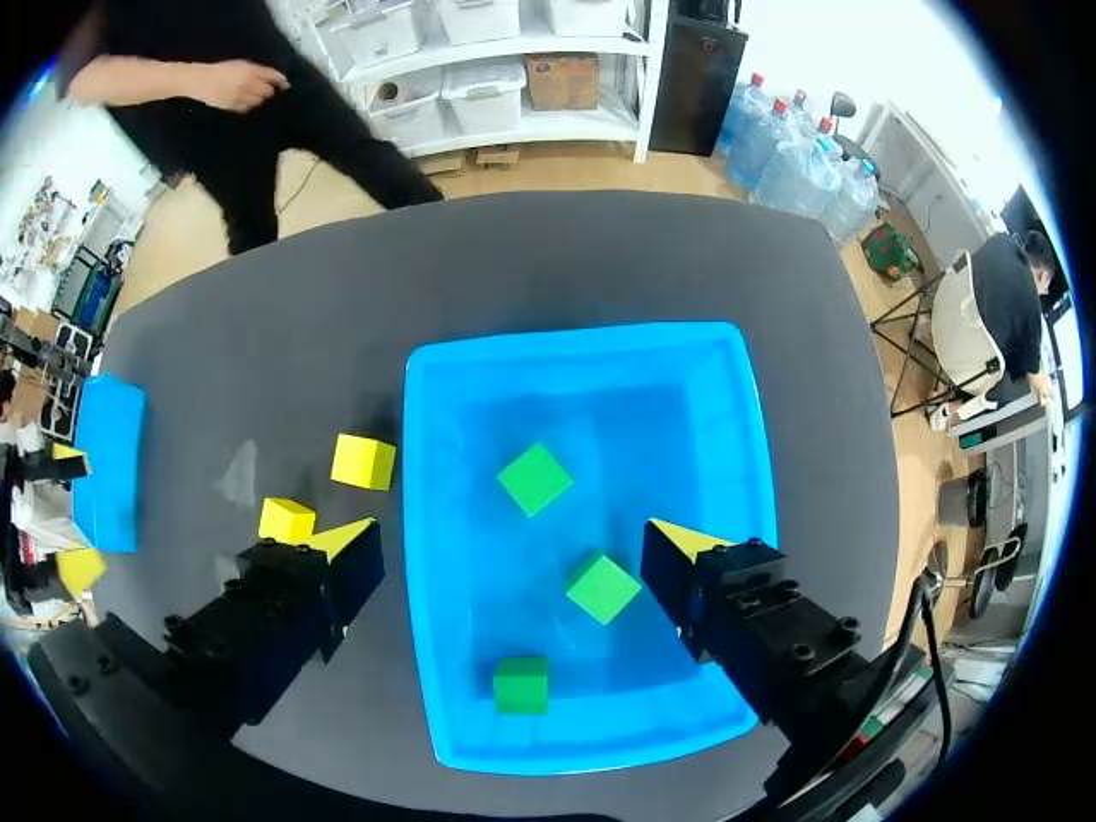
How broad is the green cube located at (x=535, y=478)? The green cube located at (x=535, y=478): about 2.9 cm.
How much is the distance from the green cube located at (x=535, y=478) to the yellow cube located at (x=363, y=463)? Straight line: 10.4 cm.
